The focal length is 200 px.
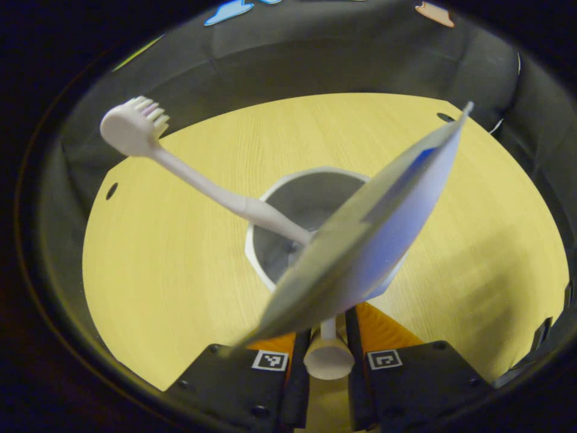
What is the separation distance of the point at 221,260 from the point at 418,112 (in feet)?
1.66

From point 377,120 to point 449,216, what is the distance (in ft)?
0.81

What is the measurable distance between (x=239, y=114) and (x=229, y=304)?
432 millimetres

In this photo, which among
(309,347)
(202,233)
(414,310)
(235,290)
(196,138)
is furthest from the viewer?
(196,138)

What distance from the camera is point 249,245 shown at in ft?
0.28

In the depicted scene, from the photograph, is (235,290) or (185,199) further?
(185,199)

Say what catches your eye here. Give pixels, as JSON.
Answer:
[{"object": "white faceted cup", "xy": [274, 198]}, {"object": "pale plastic toothbrush", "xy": [202, 180]}, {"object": "white-and-blue toothpaste tube", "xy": [371, 234]}]

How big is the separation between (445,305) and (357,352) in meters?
0.15

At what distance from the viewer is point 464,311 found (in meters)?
0.12

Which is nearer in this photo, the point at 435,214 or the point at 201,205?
the point at 435,214

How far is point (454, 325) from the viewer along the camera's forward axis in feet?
0.38

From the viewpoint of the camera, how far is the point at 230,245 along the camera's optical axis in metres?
0.21

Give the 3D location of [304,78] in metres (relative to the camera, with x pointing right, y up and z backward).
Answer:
(0.018, 0.390, -0.363)

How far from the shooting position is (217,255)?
209mm

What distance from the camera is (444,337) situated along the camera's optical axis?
0.368ft

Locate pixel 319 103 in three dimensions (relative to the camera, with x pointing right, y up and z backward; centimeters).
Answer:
(5.6, 29.0, -36.0)

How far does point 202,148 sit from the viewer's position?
33.1 centimetres

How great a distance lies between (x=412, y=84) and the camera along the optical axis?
1.045 ft
